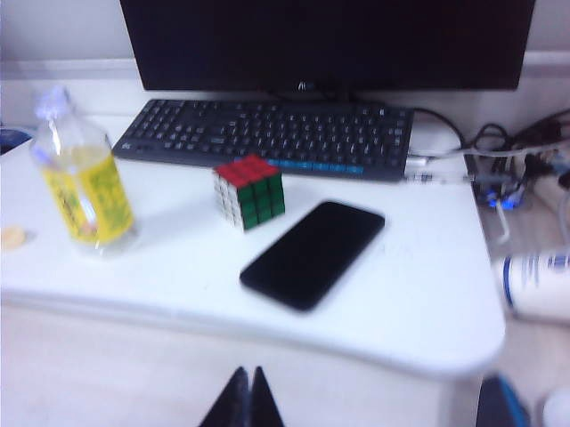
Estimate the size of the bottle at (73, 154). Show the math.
Real span ≈ 16.6 cm
Endpoints: (44, 93), (118, 249)
Span in the image = sqrt((118 - 44)^2 + (249 - 93)^2) = 173 px
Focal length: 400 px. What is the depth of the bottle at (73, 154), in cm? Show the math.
Depth = focal length * real span / span in the image = 400 * 16.6 / 173 = 38.4 cm
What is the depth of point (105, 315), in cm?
42.6
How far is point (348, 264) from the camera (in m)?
0.38
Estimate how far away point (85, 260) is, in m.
0.44
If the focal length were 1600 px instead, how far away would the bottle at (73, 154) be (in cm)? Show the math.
Depth = focal length * real span / span in the image = 1600 * 16.6 / 173 = 153.5 cm
